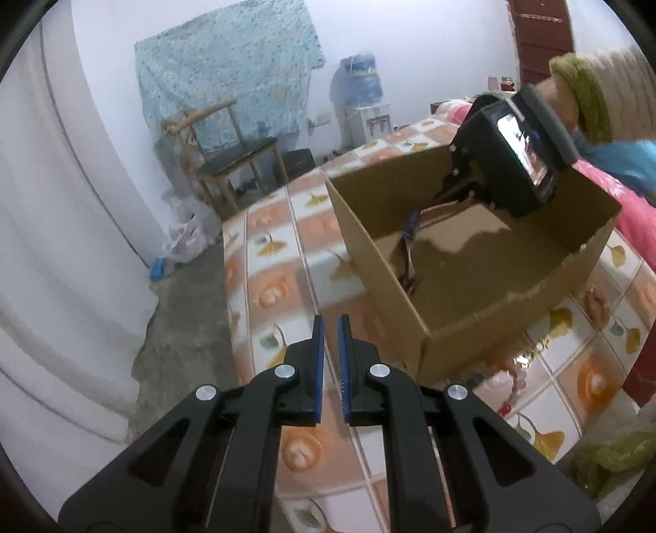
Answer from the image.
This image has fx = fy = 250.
Length of the straight line joining the point at (136,245) and the wooden chair located at (233,160)? Answer: 82.0 cm
I need to know if the red bead located at (506,408) is closer than 10 cm to the camera. Answer: no
distance from camera to the wooden chair located at (233,160)? Answer: 108.3 cm
Please tell me the depth of the point at (230,275) as seen from the camera. Answer: 40.7 cm
I need to know which of the open cardboard box located at (463,335) and the point at (136,245) is farther from the camera. Answer: the point at (136,245)
Say the depth of the watch located at (407,245). Answer: 31.0 cm
Estimate how far from the lens the tile-patterned cloth located at (278,263) is. Answer: 37.1 cm
Compute the depth of the point at (516,280) in camera coordinates. Answer: 24.2 cm
